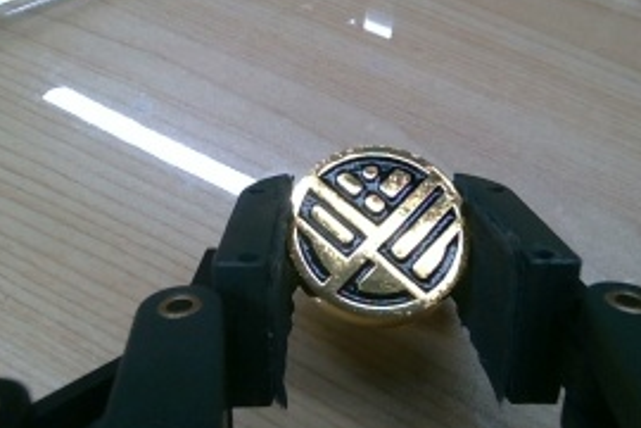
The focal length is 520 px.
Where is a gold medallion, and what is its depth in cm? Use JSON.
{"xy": [378, 253], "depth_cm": 8.2}
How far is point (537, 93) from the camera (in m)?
0.14
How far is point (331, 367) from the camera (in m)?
0.11
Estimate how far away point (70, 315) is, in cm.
11.7
